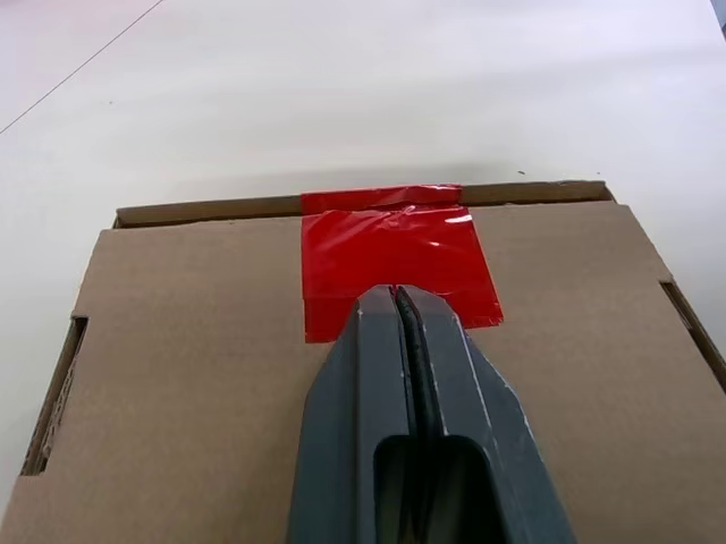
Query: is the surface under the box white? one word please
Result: yes
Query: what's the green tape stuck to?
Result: the tape is red, not green, and it's on a cardboard box
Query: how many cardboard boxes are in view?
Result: just one
Query: Would you say the spot at pixel [226, 340] sits under 18 centimeters away from the camera?
Result: Yes.
Query: Am I right that the red tape at [397, 251] is closer to the camera than the spot at pixel [592, 197], or not?
Result: Yes.
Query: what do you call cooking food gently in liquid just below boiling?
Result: simmering
